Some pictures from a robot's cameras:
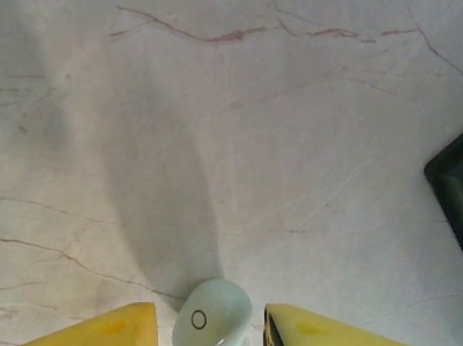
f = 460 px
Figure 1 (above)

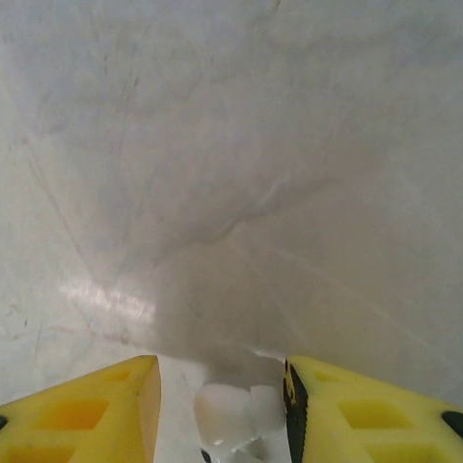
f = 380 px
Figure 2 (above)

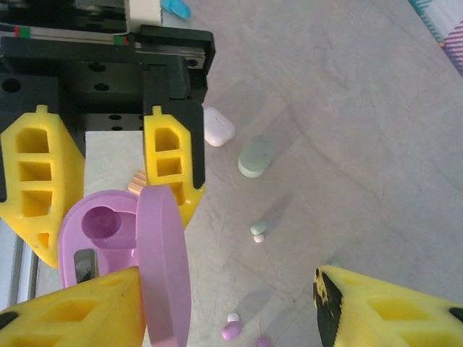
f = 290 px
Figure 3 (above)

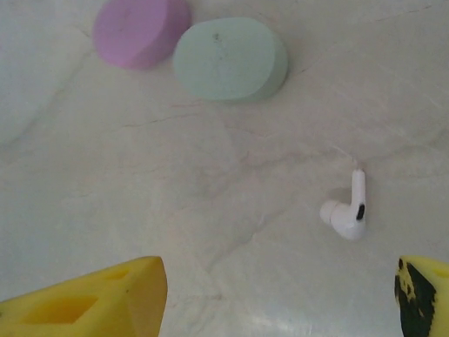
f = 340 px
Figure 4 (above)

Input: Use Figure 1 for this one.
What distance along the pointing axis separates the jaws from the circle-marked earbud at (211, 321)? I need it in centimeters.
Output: 0.5 cm
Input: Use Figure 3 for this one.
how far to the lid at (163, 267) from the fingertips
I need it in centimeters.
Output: 2.4 cm
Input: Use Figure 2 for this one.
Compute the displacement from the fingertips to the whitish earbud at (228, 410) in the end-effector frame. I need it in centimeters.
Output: Right 0.2 cm, then down 1.0 cm, then back 0.2 cm
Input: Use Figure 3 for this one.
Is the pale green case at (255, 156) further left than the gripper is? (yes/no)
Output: No
